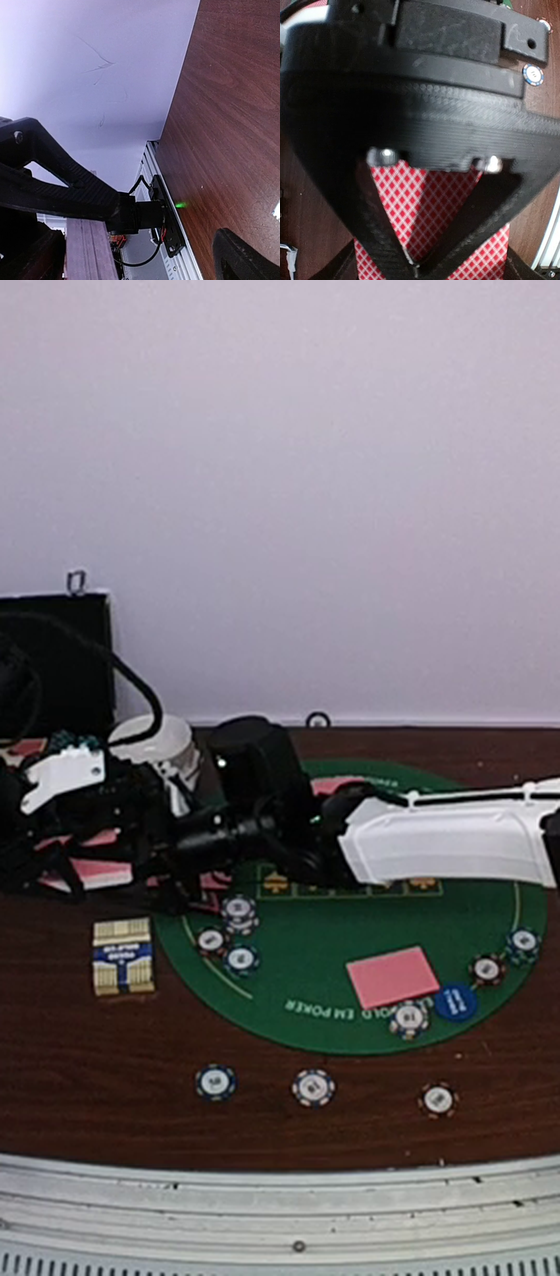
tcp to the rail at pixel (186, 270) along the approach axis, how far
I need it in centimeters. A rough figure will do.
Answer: 13
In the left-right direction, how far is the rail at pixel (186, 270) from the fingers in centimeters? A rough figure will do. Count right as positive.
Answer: 9
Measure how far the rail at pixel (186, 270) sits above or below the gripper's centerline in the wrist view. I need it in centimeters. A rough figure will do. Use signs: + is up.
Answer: -28
